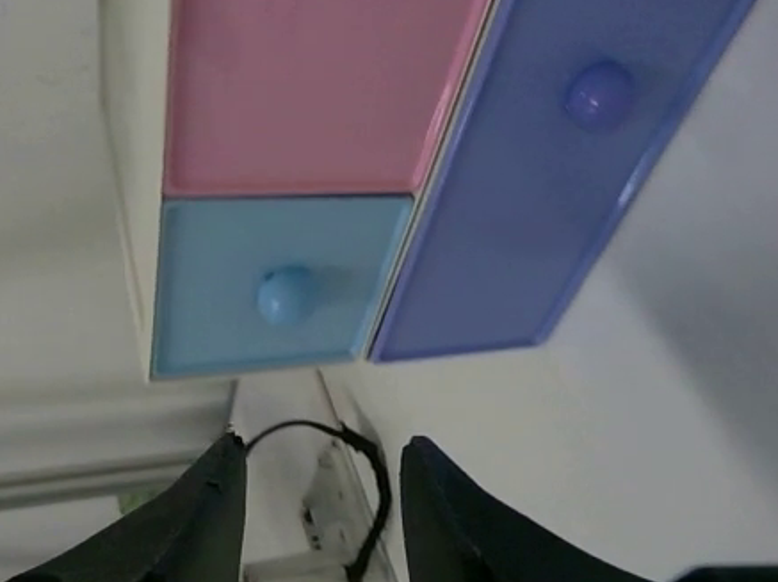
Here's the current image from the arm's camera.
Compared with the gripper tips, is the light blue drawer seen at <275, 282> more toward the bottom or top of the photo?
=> The light blue drawer seen at <275, 282> is nearer the top of the photo than the gripper tips.
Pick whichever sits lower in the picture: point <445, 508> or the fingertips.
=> In the picture, point <445, 508> appears lower than the fingertips.
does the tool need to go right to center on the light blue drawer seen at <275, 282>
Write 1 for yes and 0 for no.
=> 0
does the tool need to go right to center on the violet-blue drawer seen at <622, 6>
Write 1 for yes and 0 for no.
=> 1
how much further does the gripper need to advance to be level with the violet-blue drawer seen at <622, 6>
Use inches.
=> 4.0 in or so.
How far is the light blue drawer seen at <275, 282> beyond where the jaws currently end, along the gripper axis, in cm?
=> 7.4 cm in the pointing direction.
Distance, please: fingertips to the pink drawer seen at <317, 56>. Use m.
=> Something like 0.092 m.
